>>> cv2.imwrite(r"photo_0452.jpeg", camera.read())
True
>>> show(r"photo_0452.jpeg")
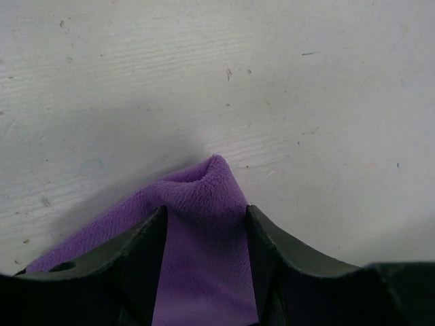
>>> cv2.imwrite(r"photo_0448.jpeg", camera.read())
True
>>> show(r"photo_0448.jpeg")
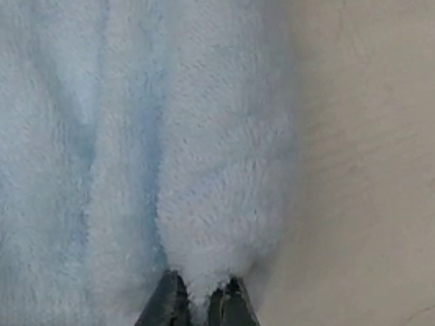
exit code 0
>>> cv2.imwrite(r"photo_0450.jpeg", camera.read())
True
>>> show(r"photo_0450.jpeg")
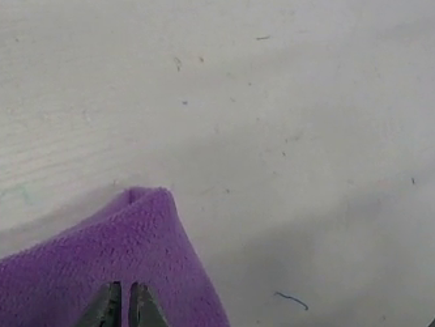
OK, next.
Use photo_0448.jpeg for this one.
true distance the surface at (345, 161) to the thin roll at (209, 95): 6.1 cm.
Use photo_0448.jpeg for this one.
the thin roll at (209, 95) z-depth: 15.4 cm.
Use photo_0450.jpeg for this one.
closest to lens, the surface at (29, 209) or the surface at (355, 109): The surface at (29, 209).
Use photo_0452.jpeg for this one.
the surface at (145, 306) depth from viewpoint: 9.5 cm.
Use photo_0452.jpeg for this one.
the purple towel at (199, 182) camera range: 15.3 cm.
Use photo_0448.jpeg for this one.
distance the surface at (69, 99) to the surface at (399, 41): 11.1 cm.
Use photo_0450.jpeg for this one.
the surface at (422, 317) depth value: 32.8 cm.
